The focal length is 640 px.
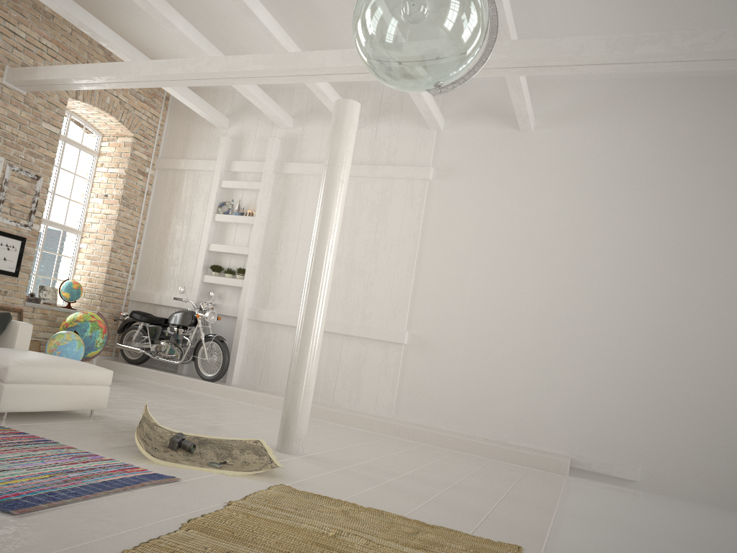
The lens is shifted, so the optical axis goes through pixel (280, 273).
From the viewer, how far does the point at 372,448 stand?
6508mm

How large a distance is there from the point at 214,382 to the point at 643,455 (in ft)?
17.6

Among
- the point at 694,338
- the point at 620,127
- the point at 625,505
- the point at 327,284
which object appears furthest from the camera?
the point at 620,127

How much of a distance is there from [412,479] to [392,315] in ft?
11.9

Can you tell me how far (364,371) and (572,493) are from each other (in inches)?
124

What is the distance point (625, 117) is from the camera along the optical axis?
7777 mm

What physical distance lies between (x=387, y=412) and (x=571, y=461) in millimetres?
2226

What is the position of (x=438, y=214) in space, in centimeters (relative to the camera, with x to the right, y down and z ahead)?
(212, -78, 857)

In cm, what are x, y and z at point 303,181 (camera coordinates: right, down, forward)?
(35, -136, 952)

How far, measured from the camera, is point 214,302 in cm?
984

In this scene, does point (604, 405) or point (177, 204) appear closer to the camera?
point (604, 405)

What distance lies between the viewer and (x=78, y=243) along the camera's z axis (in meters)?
10.3

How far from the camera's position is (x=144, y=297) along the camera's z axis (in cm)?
1035

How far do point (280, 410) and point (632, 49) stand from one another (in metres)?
5.68

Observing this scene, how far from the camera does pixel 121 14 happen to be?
8452 millimetres

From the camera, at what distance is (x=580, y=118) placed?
26.2ft

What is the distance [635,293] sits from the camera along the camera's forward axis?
741 centimetres

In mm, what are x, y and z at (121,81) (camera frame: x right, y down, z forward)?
(-1803, -2174, 7288)

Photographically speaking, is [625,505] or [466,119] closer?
[625,505]

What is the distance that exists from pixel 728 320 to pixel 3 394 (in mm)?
7266

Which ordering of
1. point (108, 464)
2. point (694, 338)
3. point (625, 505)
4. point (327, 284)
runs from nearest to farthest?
point (108, 464), point (327, 284), point (625, 505), point (694, 338)

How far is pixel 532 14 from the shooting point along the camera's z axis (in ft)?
22.4

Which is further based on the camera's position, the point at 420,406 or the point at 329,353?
the point at 329,353
